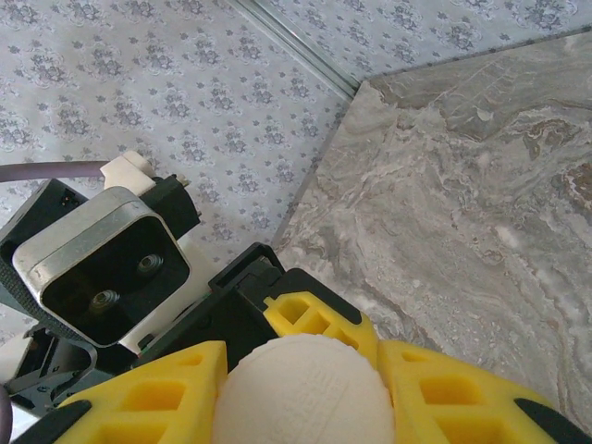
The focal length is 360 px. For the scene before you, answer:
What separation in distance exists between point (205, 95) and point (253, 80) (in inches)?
4.09

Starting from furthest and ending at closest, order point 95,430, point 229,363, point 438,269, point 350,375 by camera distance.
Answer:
point 438,269 → point 229,363 → point 350,375 → point 95,430

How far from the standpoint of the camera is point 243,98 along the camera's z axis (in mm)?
726

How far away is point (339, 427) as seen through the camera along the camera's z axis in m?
0.07

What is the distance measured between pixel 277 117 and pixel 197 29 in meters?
0.22

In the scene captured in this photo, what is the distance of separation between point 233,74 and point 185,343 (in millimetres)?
657

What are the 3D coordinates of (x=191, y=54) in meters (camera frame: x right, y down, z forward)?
(-0.197, -0.312, 0.666)

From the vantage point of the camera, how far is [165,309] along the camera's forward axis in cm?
16.2

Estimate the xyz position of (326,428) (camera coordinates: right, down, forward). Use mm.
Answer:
(6, 42, 73)

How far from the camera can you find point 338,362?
0.08 metres

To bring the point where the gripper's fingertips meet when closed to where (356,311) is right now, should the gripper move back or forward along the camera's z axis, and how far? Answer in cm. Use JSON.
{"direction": "forward", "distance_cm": 4.6}

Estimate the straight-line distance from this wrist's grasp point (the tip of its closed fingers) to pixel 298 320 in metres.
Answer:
0.05

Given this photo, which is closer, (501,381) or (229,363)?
(501,381)

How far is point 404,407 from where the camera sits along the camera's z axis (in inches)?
2.70

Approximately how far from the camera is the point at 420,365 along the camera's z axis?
0.246 feet

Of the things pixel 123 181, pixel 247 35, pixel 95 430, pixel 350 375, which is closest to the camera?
pixel 95 430

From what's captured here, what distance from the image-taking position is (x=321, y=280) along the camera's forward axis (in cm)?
58.6

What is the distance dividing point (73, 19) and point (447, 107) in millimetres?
605

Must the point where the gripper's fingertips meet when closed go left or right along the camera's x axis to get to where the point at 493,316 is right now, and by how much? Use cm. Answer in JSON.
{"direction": "right", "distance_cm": 19.1}

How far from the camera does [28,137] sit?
581 millimetres

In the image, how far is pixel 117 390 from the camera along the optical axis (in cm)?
7.0

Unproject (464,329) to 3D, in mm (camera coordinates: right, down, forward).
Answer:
(172, 110, 368)

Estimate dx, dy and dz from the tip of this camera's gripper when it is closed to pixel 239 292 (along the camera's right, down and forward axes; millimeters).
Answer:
(-27, -4, 66)

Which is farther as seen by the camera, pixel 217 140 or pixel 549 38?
pixel 217 140

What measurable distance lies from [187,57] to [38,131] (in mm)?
281

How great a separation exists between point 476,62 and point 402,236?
278 millimetres

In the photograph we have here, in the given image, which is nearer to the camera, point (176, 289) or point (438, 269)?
point (176, 289)
